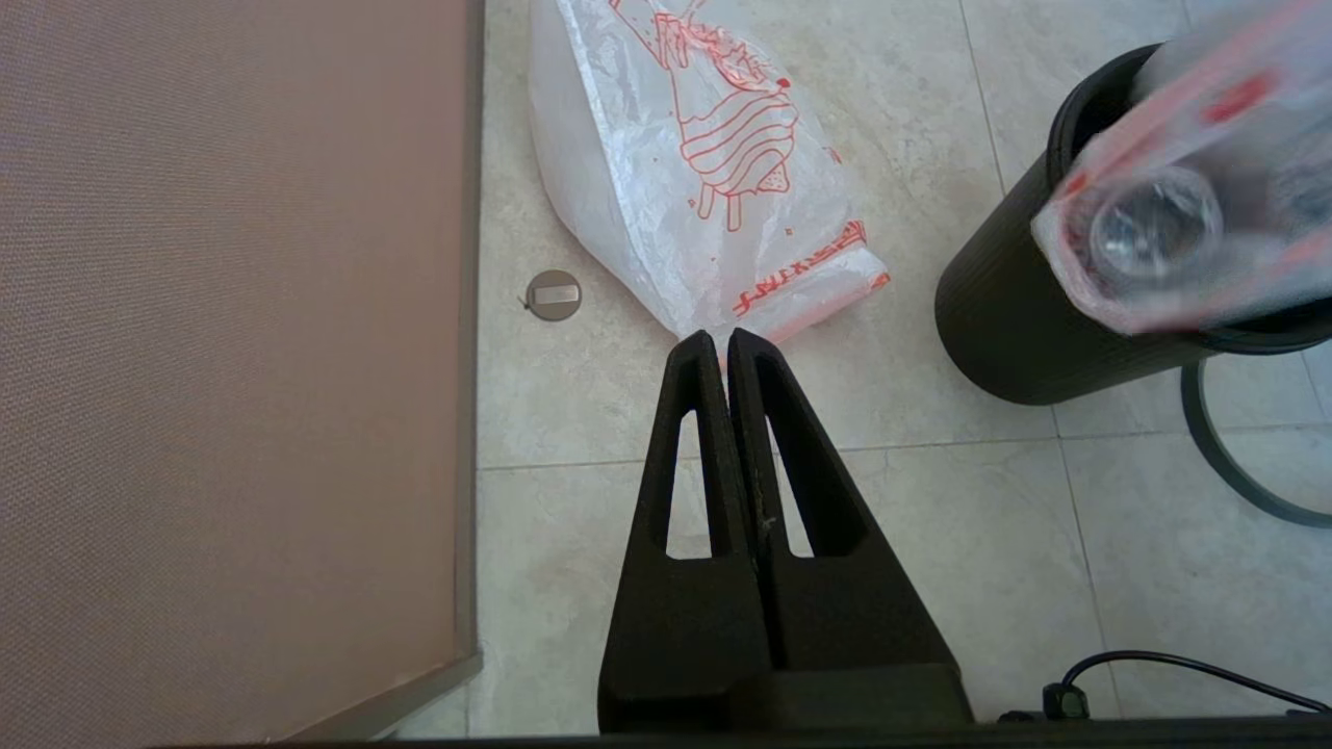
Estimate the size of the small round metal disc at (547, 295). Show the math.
True size: about 5.7 cm
Opposite edges: (527, 295), (580, 295)
Apparent size = 580 - 527 = 53 px
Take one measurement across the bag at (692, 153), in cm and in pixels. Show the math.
True size: about 28.3 cm
Opposite edges: (565, 224), (800, 93)
Apparent size = sqrt((800 - 565)^2 + (224 - 93)^2) = 269 px
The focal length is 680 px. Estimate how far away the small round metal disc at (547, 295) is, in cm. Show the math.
Distance from the camera = focal length * true size / apparent size = 680 * 5.7 / 53 = 73.1 cm
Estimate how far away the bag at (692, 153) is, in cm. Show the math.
Distance from the camera = focal length * true size / apparent size = 680 * 28.3 / 269 = 71.5 cm
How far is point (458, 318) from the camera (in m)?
0.643
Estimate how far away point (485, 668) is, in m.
0.605
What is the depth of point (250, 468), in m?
0.333
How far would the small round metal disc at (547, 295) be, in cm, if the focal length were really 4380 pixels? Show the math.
Distance from the camera = focal length * true size / apparent size = 4380 * 5.7 / 53 = 471.1 cm
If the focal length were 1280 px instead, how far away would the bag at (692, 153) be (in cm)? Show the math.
Distance from the camera = focal length * true size / apparent size = 1280 * 28.3 / 269 = 134.7 cm
